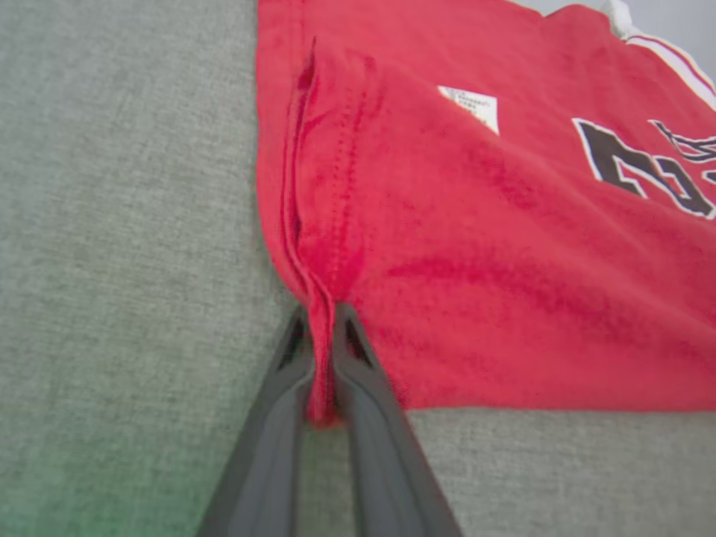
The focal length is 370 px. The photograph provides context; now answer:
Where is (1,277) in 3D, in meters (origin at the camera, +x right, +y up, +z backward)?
(-0.083, -0.002, -0.074)

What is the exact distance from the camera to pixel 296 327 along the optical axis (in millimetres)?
88

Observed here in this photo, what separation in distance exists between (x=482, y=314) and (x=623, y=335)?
5.1 cm

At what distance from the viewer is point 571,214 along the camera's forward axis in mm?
136

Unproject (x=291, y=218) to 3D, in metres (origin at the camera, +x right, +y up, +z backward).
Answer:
(-0.019, 0.014, -0.102)

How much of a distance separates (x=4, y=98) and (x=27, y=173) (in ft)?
0.087

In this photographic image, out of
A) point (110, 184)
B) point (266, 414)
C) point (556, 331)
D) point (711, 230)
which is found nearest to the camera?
point (266, 414)

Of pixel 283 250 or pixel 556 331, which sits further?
pixel 556 331

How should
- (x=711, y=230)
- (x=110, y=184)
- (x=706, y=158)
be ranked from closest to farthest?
(x=110, y=184) → (x=711, y=230) → (x=706, y=158)

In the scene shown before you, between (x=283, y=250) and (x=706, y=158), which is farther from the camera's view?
(x=706, y=158)

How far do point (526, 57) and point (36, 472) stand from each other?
249 millimetres

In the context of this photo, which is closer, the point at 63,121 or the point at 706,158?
the point at 63,121

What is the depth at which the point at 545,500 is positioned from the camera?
107mm

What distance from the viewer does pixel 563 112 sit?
0.178m

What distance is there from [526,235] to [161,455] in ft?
0.403

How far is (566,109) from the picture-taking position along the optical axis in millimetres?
182

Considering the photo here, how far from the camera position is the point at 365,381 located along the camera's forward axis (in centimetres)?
7.4

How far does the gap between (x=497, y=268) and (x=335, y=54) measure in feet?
0.281

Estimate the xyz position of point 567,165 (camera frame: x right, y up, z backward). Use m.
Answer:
(0.085, 0.042, -0.159)

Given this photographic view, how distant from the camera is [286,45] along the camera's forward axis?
0.423 ft

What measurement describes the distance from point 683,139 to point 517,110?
0.414ft

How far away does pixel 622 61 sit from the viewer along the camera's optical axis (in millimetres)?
225

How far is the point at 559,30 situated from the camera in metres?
0.221
